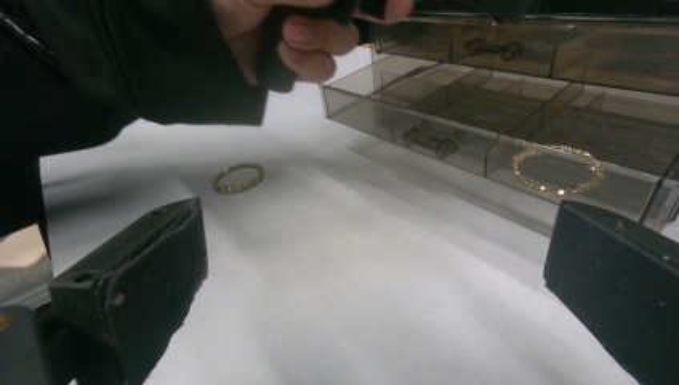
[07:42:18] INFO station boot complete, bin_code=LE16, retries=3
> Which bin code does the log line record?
LE16
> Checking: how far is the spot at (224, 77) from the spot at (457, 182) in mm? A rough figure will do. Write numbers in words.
One hundred seventy-six millimetres.
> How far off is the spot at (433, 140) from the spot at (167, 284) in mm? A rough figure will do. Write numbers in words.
One hundred seventy-eight millimetres.
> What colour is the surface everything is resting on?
The surface is white.
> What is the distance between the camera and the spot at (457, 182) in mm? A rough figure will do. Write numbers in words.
Two hundred fifty-seven millimetres.
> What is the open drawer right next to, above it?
The open drawer is just below another see-through drawer of the same unit.
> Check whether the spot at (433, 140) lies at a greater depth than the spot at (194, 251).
Yes.
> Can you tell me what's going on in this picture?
Two dark gripper jaws face a white surface with a gold ring-shaped piece of jewellery on it, beside a smoky see-through drawer unit with one drawer pulled out and another gold piece at it, while a hand and a dark sleeve show at the top left.
